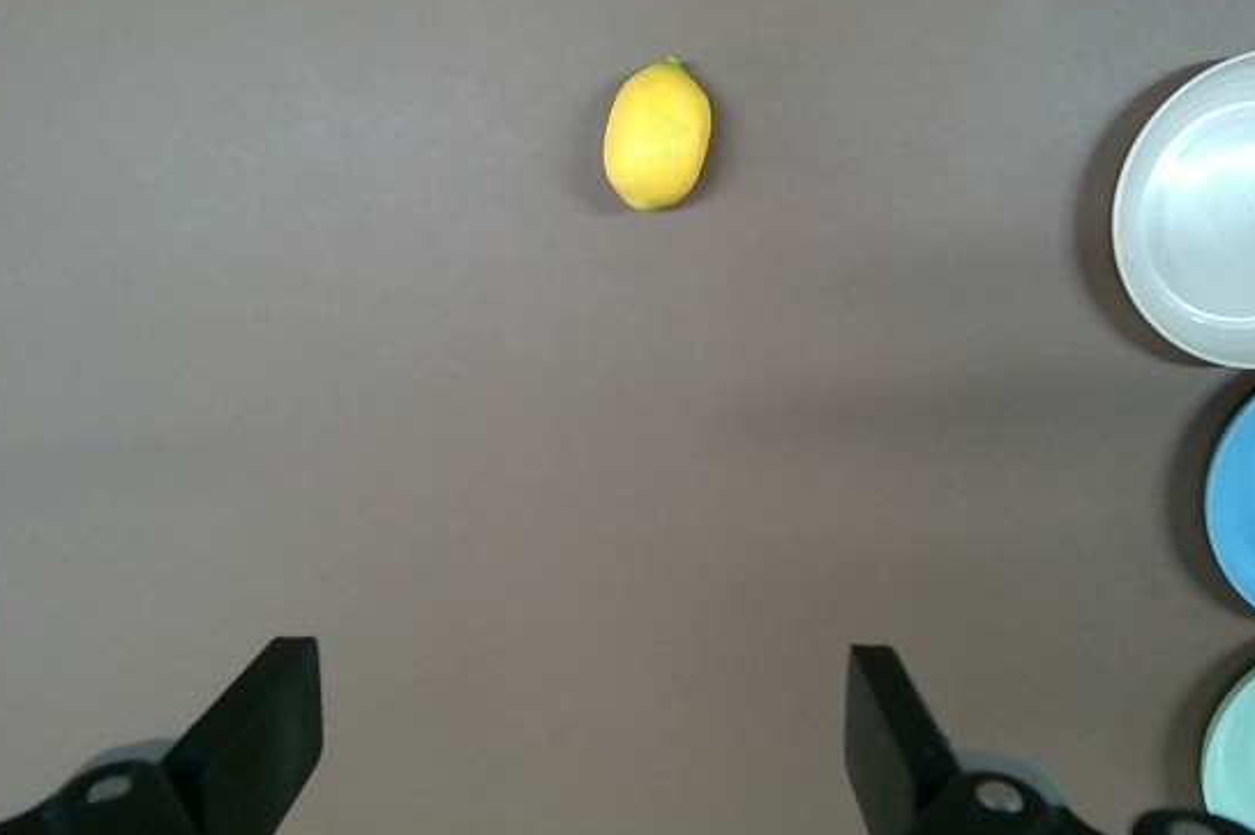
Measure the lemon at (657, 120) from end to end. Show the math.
Actual size ≈ 8.4 cm
Opposite edges: (657, 63), (657, 206)
Apparent size = 206 − 63 = 143 px
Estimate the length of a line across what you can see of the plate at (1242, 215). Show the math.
Actual size ≈ 19.3 cm
Opposite edges: (1242, 56), (1242, 365)
Apparent size = 365 − 56 = 309 px
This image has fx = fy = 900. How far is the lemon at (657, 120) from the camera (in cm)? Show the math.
Distance from the camera = focal length × actual size / apparent size = 900 × 8.4 / 143 = 52.9 cm
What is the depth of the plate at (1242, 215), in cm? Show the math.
Distance from the camera = focal length × actual size / apparent size = 900 × 19.3 / 309 = 56.2 cm
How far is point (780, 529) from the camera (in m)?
0.61
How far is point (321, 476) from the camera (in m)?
0.61
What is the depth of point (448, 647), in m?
0.63
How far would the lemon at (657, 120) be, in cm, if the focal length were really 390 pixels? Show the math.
Distance from the camera = focal length × actual size / apparent size = 390 × 8.4 / 143 = 22.9 cm
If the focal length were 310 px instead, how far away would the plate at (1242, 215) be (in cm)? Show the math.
Distance from the camera = focal length × actual size / apparent size = 310 × 19.3 / 309 = 19.4 cm
